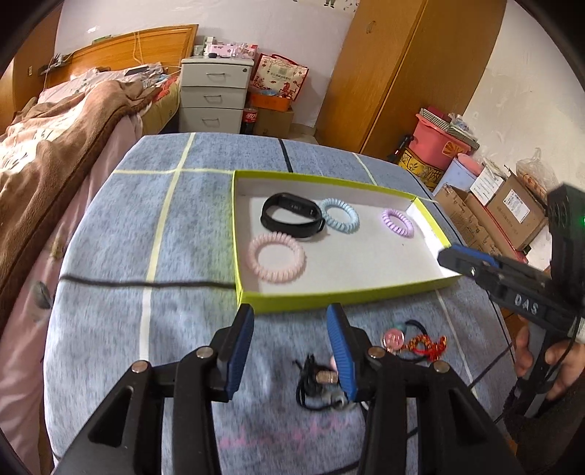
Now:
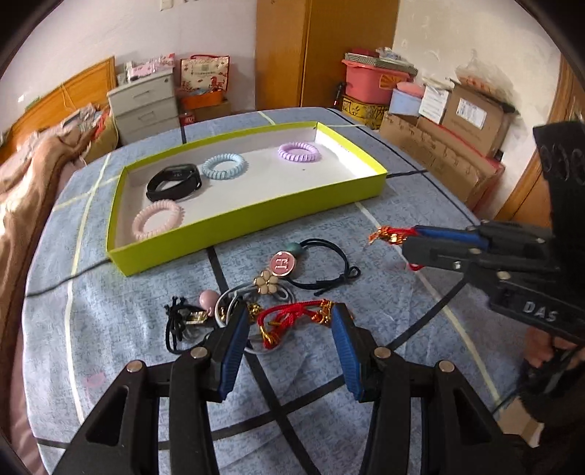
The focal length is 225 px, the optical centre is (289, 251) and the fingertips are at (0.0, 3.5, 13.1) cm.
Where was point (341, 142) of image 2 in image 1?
[432, 226]
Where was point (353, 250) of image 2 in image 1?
[433, 334]
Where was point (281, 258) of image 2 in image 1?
[394, 334]
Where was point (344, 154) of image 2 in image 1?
[431, 238]
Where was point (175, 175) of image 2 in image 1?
[292, 206]
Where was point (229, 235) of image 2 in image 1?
[351, 301]
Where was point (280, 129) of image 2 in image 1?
[385, 193]
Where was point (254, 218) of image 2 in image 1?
[375, 294]
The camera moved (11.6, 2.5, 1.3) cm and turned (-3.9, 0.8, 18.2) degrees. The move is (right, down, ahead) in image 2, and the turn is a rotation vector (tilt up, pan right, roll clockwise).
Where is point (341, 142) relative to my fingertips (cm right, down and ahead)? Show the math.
In image 1: (432, 226)
Lens distortion: too large to triangulate
Depth by eye: about 26.6 cm
Right of the camera: about 6.9 cm
Down from the camera: about -14.4 cm
From the fingertips = (right, down, depth) - fingertips = (6.9, -14.4, 26.6) - (0.0, 3.5, 13.1) = (6.9, -17.9, 13.5) cm
Between the fingers? no
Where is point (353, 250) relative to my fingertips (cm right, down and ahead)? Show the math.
In image 1: (433, 334)
Lens distortion: too large to triangulate
Depth by eye: about 18.9 cm
Right of the camera: about 5.6 cm
Down from the camera: about -0.1 cm
From the fingertips = (right, down, depth) - fingertips = (5.6, -0.1, 18.9) - (0.0, 3.5, 13.1) = (5.6, -3.6, 5.8) cm
Between the fingers? no
